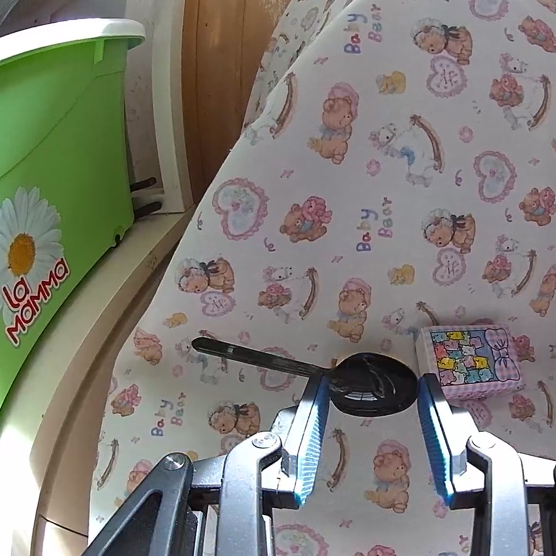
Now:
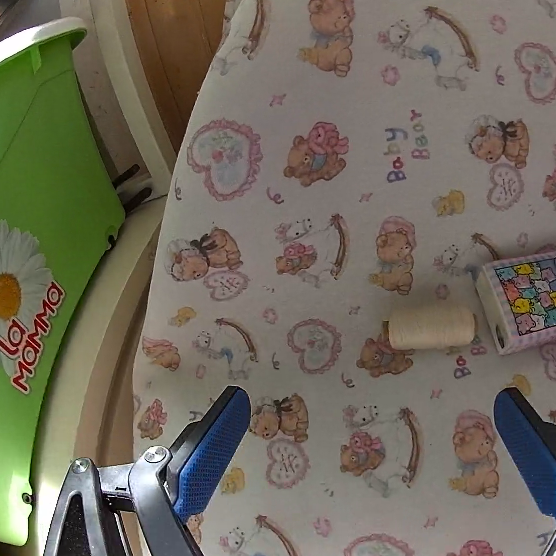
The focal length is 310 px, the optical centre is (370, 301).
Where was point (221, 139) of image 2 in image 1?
[240, 193]
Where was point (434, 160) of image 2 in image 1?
[395, 239]
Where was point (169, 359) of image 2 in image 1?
[152, 354]
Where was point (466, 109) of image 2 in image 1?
[426, 202]
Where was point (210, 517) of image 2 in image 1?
hidden
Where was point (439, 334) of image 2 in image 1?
hidden
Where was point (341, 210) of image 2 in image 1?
[317, 266]
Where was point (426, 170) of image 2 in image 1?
[387, 246]
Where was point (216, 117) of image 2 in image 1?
[240, 176]
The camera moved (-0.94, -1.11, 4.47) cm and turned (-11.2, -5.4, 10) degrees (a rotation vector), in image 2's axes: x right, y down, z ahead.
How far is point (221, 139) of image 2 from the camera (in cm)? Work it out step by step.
Match in image 1: (240, 193)
Lens distortion: too large to triangulate
Estimated depth ≈ 10.3 cm
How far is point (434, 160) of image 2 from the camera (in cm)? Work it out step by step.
Match in image 1: (395, 239)
Lens distortion: too large to triangulate
Estimated depth ≈ 14.8 cm
